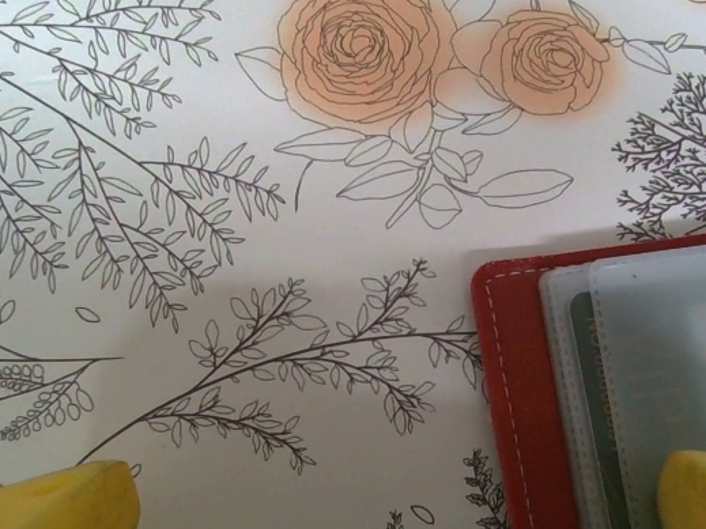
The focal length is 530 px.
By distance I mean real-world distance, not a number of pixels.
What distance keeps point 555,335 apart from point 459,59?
0.07m

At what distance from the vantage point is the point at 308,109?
0.12 meters

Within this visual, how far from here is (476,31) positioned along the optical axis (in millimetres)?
121

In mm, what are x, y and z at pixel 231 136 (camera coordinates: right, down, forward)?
(-27, -28, 120)

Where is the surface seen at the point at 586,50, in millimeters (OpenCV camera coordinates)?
(53, -48, 118)

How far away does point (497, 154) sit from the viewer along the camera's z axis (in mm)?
115

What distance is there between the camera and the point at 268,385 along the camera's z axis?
0.11 meters

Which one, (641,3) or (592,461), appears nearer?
(592,461)

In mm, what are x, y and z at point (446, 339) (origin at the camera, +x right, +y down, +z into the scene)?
(19, 15, 107)

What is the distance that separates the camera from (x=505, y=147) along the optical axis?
4.52 inches

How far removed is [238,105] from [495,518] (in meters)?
0.10

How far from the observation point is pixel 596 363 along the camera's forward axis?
3.94 inches

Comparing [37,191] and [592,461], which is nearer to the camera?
[592,461]

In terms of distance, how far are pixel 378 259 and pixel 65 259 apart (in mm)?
67

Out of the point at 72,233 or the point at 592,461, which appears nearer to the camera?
the point at 592,461

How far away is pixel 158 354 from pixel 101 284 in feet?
0.07

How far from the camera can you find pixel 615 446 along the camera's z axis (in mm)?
97

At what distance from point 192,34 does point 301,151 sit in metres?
0.04

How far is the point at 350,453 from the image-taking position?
0.10m

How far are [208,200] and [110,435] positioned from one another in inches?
2.06

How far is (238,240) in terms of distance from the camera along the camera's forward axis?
0.12m
